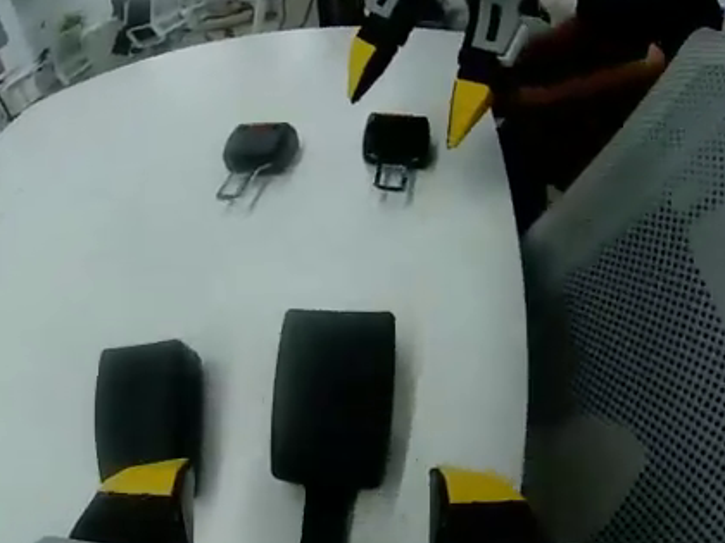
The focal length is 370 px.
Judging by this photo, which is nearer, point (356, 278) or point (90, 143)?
point (356, 278)

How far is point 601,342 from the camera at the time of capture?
0.522 ft

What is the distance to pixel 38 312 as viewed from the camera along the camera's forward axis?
0.622 feet

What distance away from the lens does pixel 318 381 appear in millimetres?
140

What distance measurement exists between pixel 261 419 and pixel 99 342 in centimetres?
11.8

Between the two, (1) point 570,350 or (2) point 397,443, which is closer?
(2) point 397,443

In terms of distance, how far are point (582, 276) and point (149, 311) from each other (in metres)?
0.252

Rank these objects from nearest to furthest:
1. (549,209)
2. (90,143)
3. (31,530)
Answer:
1. (31,530)
2. (549,209)
3. (90,143)

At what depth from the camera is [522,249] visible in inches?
9.10

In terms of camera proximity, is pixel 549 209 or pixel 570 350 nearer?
pixel 570 350

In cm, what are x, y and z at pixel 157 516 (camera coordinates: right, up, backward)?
(-4.6, -5.8, -6.2)

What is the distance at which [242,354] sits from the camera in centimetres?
17.6

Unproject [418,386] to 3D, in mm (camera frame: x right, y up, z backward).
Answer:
(27, -54, -166)

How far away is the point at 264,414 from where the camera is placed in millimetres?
157

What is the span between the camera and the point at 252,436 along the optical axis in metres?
0.151

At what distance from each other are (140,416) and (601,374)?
0.219m

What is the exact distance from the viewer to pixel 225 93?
0.372 metres

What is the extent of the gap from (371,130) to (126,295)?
21.3 centimetres

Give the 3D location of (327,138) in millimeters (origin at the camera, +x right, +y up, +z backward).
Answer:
(-27, 111, -293)

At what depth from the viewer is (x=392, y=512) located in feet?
0.430

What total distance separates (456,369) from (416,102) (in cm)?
26.9

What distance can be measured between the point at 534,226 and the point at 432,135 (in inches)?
4.79

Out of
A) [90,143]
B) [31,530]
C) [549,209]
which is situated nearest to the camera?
[31,530]
